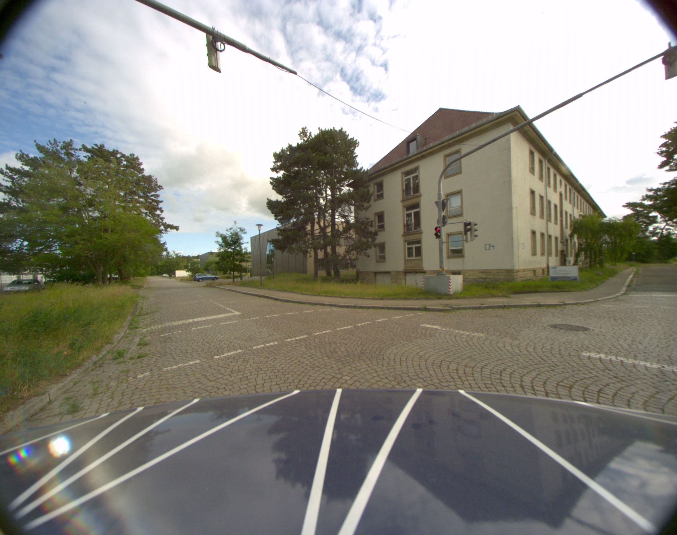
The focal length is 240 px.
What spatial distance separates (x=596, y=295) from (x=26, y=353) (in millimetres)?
19276

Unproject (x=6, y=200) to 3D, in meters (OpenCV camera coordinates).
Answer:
(-37.50, -7.79, 26.73)

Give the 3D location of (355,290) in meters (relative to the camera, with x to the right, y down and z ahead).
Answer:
(0.88, 1.13, 13.08)

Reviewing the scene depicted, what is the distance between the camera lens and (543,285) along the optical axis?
1361 centimetres

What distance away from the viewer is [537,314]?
8.02 m

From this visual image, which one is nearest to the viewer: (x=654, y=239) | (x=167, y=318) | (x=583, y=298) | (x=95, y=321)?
(x=95, y=321)

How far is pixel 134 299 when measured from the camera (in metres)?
13.8

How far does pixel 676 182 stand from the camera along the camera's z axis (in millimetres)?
17179

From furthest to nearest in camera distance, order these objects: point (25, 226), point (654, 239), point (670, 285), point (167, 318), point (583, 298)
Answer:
point (654, 239), point (25, 226), point (670, 285), point (583, 298), point (167, 318)

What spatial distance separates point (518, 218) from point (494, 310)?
40.8ft

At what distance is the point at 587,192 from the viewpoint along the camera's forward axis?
120ft

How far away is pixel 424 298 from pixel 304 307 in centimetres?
563

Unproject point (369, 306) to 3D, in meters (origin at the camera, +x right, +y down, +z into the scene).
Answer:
(1.28, 1.58, 10.31)

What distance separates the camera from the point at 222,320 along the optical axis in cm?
818

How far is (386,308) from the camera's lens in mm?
9786

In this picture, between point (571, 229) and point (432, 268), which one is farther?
point (571, 229)

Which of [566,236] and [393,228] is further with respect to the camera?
[566,236]

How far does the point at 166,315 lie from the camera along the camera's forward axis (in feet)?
31.5

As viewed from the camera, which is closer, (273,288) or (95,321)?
(95,321)

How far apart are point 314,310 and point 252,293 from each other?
8.58 m

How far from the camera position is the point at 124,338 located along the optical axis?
6483mm

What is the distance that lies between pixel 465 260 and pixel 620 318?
1322 cm

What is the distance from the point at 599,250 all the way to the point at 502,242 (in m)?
20.1
